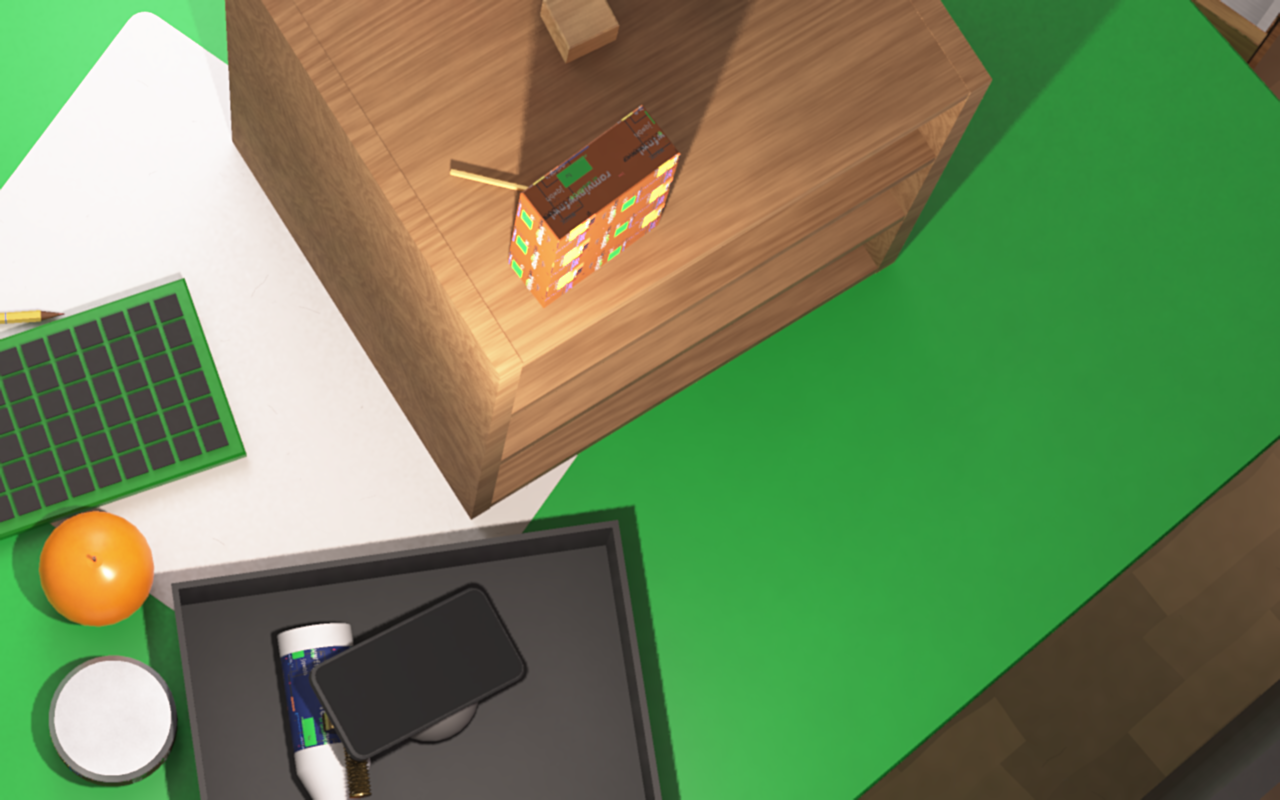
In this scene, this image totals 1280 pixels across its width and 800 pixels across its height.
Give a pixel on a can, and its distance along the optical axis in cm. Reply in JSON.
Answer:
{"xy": [113, 721], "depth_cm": 324.2}

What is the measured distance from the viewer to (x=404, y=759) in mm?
3282

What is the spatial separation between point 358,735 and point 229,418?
261 millimetres

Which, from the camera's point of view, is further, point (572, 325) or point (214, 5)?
point (214, 5)

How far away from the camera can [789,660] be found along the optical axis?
3.317 metres

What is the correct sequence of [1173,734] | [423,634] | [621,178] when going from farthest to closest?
1. [1173,734]
2. [423,634]
3. [621,178]

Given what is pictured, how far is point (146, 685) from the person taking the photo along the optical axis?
3248mm

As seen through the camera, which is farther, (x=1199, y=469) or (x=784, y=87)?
(x=1199, y=469)

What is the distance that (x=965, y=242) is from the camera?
3.384m

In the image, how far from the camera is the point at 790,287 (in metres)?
3.202

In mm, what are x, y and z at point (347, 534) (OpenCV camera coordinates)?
(-199, 91, 3313)

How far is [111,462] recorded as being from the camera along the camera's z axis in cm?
329.4

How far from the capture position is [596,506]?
3.329 metres

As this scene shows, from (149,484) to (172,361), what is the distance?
0.086 metres

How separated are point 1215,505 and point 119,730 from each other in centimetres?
139.1

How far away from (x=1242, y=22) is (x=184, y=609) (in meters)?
0.908

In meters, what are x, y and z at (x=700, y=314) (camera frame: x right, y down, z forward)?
(0.040, -0.056, 3.184)

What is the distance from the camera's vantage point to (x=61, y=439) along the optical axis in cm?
329.5
